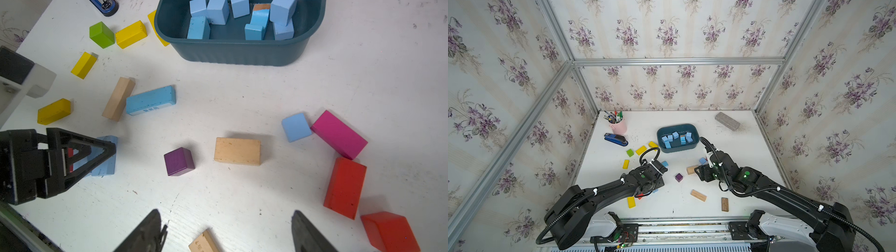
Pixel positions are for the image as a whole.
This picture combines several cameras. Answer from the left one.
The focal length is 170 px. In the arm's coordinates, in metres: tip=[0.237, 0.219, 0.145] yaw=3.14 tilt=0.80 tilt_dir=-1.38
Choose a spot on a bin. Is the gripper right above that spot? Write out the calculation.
Bin: pixel (240, 53)
Where the gripper would land: (247, 199)
Offset right in the picture ≈ 0.000 m
Offset up in the picture ≈ 0.189 m
Picture right, in the arm's axes = (cos(yaw), sin(yaw)) = (cos(3.14), sin(3.14)) = (-1.000, 0.002)
Picture up, in the arm's axes = (-sin(yaw), cos(yaw)) = (-0.002, -1.000)
Move = offset right × picture right + offset up × picture up = 0.000 × (-1.000, 0.002) + 0.189 × (-0.002, -1.000) = (0.000, -0.189) m
New position = tip + move = (0.237, 0.219) + (0.000, -0.189) = (0.237, 0.030) m
Length of the move = √(0.000² + (-0.189)²) = 0.189 m
Lined up (within 0.02 m)? 0.189 ≥ 0.02, so no
